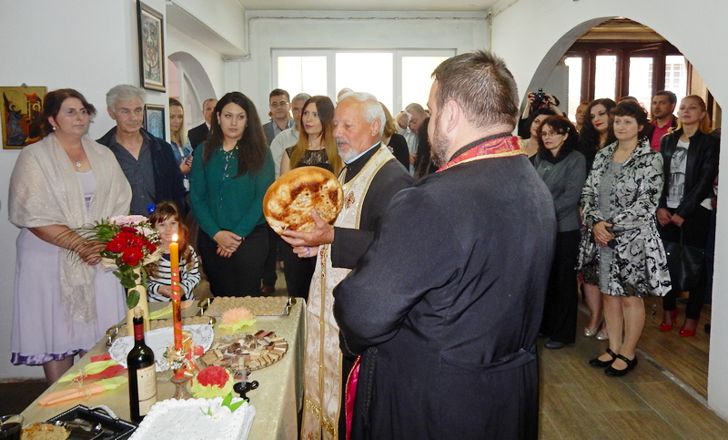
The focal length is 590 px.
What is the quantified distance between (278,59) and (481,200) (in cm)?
859

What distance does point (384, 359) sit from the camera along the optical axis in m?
1.52

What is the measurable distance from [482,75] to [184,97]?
7167mm

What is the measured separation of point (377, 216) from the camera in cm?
224

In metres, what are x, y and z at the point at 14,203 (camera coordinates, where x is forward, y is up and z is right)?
(2.88, 0.08, -1.72)

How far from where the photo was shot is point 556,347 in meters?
4.25

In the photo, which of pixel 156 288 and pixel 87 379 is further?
pixel 156 288

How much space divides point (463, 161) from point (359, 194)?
107 centimetres

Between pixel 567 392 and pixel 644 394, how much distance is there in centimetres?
45

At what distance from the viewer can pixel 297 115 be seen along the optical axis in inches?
221

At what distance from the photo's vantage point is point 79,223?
116 inches

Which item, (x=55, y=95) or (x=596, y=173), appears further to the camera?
(x=596, y=173)

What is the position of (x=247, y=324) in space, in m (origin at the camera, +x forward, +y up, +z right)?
(2.19, -0.39, -0.43)

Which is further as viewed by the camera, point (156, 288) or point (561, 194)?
point (561, 194)

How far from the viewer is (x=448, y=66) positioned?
1.39 metres

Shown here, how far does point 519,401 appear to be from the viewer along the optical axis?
1454 millimetres

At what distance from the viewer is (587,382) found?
3684 millimetres

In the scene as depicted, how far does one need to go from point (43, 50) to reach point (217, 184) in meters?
1.35

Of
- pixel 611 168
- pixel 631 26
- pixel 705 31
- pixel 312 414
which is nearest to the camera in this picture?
pixel 312 414

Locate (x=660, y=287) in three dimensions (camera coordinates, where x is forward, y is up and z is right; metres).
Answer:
(3.44, -0.40, 1.74)

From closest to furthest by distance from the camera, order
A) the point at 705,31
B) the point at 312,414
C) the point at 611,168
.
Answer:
the point at 312,414, the point at 705,31, the point at 611,168

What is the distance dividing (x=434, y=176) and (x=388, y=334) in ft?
1.28

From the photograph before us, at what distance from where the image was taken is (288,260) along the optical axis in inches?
132
